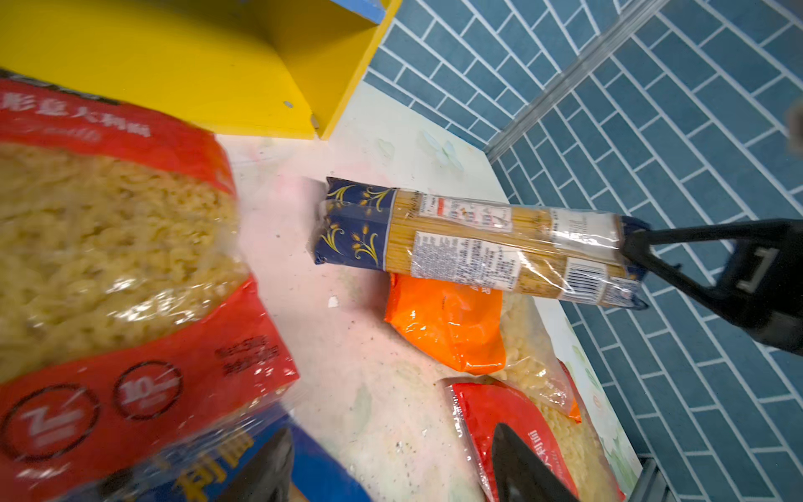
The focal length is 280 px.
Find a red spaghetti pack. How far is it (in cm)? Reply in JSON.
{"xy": [143, 349], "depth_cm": 12.3}
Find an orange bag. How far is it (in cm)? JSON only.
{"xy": [453, 326], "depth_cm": 28.4}
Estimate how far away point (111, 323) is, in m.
0.120
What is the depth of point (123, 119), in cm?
16.5
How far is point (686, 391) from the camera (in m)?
0.502
